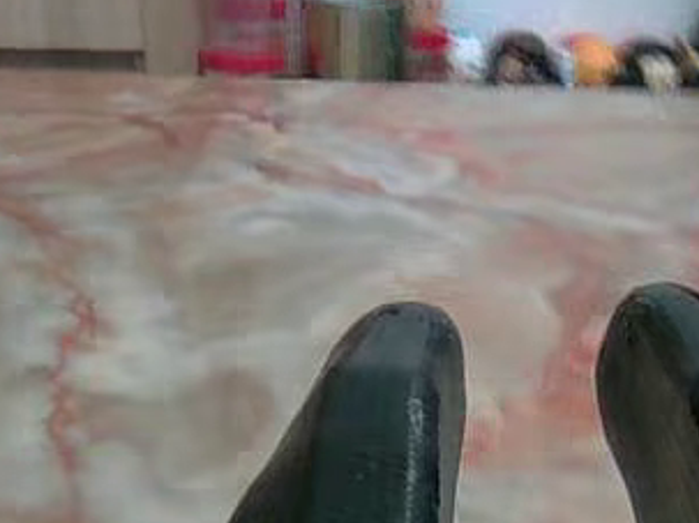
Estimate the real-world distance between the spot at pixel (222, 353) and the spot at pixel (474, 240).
170 mm
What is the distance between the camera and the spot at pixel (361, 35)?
1241 mm
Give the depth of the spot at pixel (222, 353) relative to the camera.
375 mm
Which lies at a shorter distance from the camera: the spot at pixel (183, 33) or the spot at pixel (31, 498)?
The spot at pixel (31, 498)
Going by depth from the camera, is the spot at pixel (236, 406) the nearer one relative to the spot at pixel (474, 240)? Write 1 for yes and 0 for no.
1
